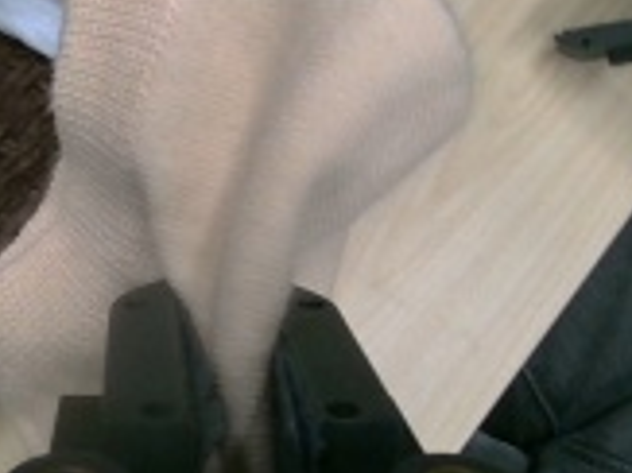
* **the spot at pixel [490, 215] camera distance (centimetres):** 35
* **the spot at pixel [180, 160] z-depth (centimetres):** 9
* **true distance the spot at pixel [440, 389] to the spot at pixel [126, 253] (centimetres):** 25
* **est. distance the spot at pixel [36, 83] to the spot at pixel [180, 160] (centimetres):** 20
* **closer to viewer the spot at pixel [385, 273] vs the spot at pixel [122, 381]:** spot at pixel [122, 381]
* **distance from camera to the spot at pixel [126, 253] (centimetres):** 11
